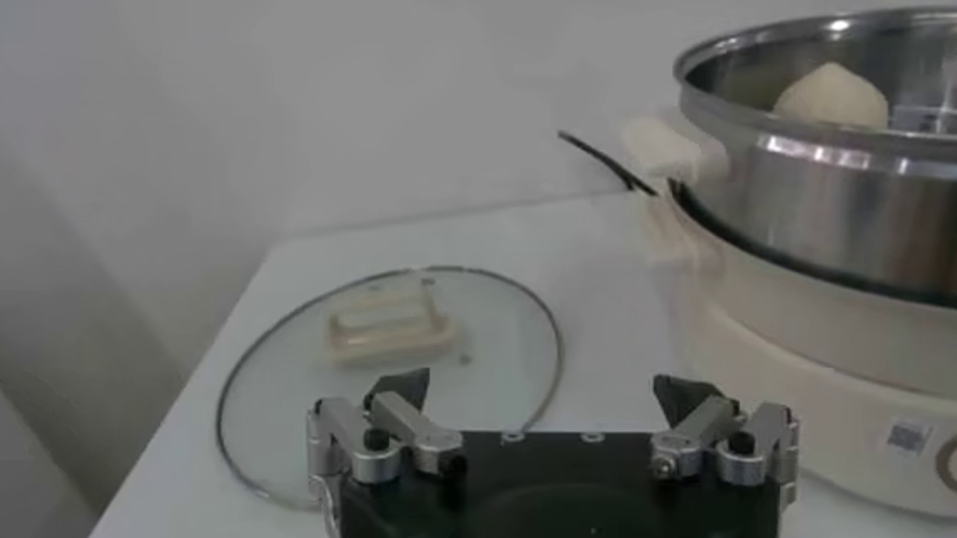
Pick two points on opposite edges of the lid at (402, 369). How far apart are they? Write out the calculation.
True size ~ 27.0 cm
Endpoints: (218, 438), (550, 314)
Size in pixels = sqrt((550 - 218)**2 + (438 - 314)**2) = 354 px
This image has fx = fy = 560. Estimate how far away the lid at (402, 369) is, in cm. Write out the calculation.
Depth = focal length * true size / size in pixels = 560 * 27.0 / 354 = 42.7 cm
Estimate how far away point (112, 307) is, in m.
0.701
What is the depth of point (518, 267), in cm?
55.0
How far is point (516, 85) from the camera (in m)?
0.600
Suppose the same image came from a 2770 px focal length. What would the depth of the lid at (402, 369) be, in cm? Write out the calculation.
Depth = focal length * true size / size in pixels = 2770 * 27.0 / 354 = 211.3 cm
